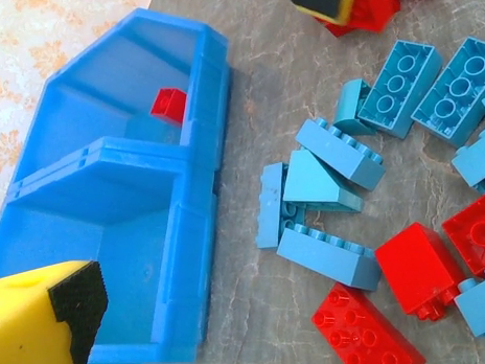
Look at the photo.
Moving forward 4 inches along where it's aimed, does the hand stay short of the bin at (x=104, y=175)?
Answer: Yes.
The bin right of the gripper?
Answer: No.
